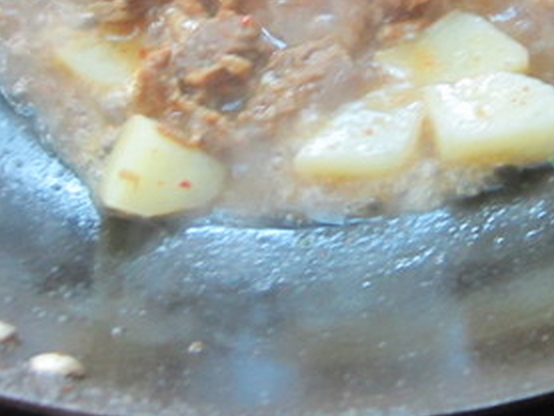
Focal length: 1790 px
**From this vantage point, how far off is point (335, 161)? I need it in centimeters. Answer in JSON.**
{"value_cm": 43.1}

**Compared to point (33, 397), how much farther from the lens is point (441, 209)? I need it in centimeters. Answer in JSON.**
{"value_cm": 9.2}

**How far does the camera sit from the diced potato chunk @ (455, 51)? I need it in centimeters. Answer in JSON.**
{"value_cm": 45.6}

**Determine the distance from the golden potato piece @ (499, 121) to the diced potato chunk @ (455, 51). I need it in centimeters. Answer in JSON.**
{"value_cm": 3.1}

**What depth does the camera see the golden potato piece @ (499, 121) at? I need it in centimeters. Answer in JSON.**
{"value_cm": 43.1}

**80 cm: is point (331, 113) farther than that from the camera? Answer in JSON.**
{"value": false}

